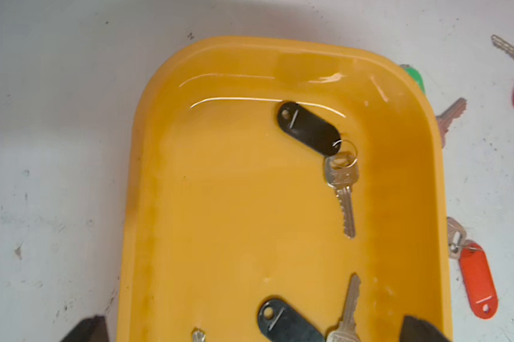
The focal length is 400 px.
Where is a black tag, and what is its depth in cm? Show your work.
Pixel: (298, 120)
Edge pixels: (278, 109), (339, 147)
Span in pixels = sqrt((339 - 278)**2 + (147 - 109)**2) = 72 px
Actual span ~ 4.8 cm
Depth = focal length * actual span / span in pixels = 400 * 4.8 / 72 = 26.7 cm
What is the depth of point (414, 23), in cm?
30.4
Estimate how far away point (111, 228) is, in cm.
23.5
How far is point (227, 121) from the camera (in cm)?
25.8
